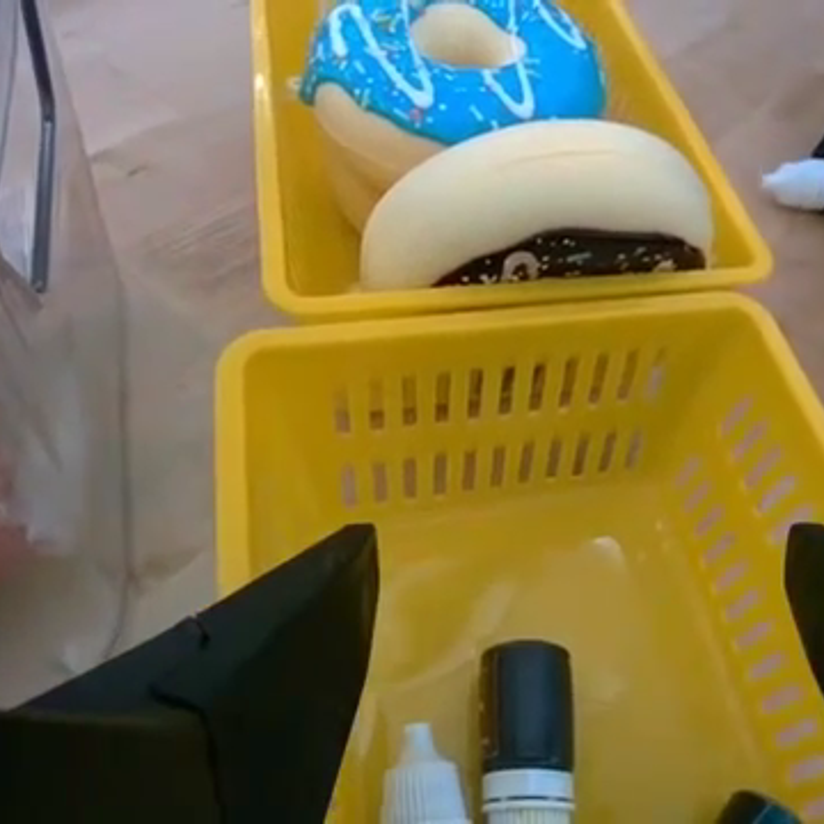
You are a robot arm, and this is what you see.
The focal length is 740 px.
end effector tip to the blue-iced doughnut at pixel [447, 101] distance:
123 mm.
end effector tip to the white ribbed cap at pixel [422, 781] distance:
58 mm.
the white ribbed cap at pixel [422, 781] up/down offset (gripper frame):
Down 51 mm.
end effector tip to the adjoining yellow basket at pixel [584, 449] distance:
74 mm.
